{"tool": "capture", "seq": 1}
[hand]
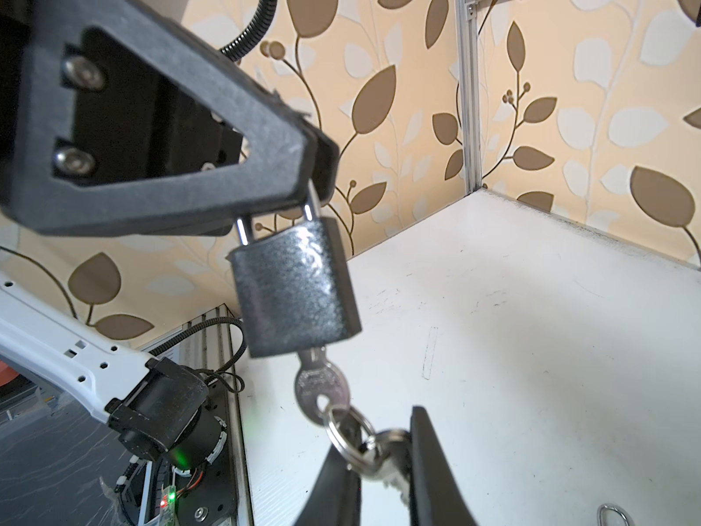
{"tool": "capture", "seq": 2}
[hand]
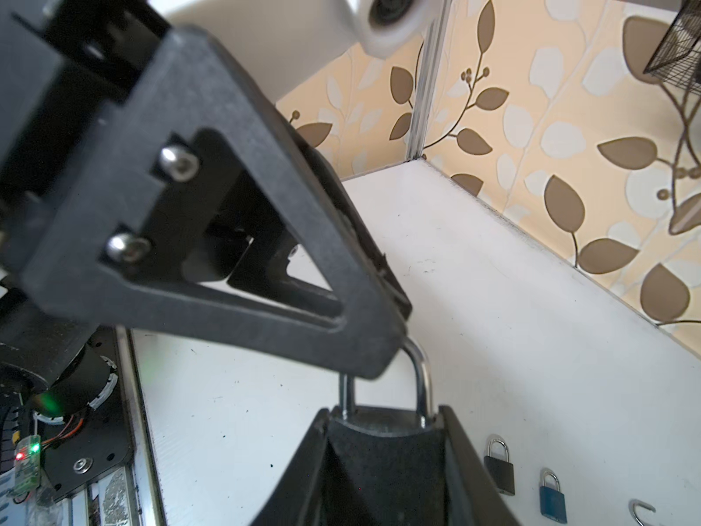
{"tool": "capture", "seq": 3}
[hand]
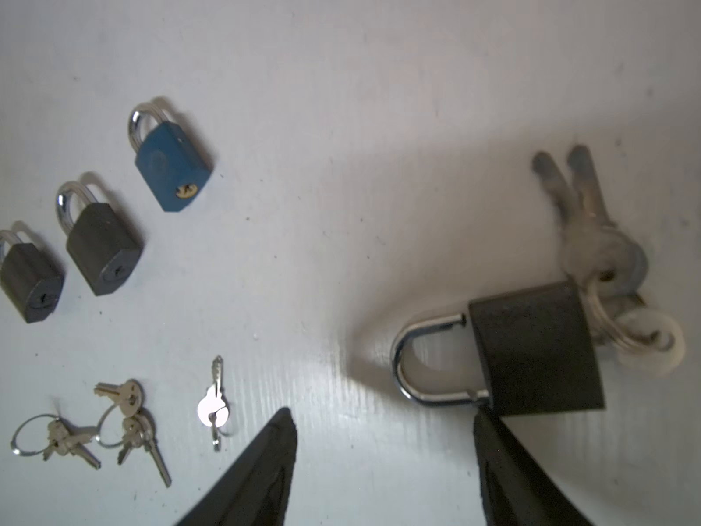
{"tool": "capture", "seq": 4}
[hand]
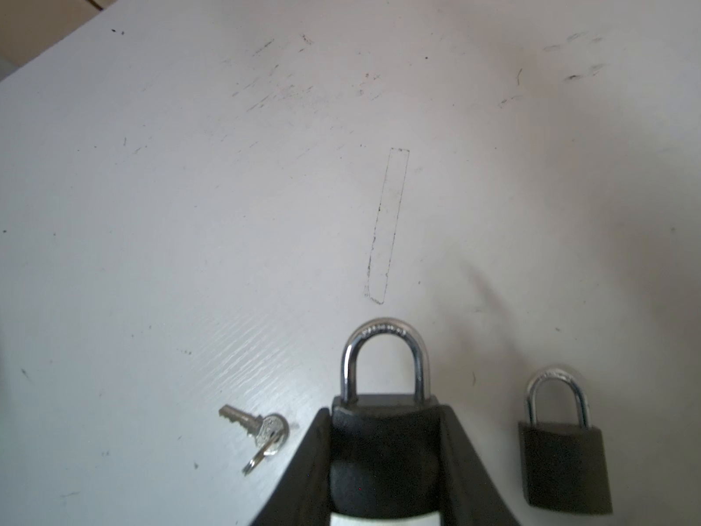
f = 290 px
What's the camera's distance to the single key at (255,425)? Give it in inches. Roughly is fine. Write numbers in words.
Six inches.

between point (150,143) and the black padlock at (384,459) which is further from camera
Point (150,143).

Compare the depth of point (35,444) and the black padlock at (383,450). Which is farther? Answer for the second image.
Point (35,444).

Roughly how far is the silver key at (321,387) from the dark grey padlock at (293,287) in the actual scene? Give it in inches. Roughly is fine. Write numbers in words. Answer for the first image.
One inch.

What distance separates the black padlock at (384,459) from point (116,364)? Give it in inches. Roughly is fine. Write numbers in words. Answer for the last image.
Seven inches.

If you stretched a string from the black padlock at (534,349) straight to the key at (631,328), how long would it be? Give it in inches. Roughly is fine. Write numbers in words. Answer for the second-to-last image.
One inch.

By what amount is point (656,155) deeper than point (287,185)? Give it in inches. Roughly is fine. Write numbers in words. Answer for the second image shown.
Thirteen inches.

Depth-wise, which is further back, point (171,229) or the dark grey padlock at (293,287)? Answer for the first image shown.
Point (171,229).

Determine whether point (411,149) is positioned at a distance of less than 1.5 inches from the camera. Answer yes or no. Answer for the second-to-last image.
No.

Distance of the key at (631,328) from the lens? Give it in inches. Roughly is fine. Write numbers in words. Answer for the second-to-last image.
Three inches.

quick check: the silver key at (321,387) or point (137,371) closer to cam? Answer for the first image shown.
The silver key at (321,387).

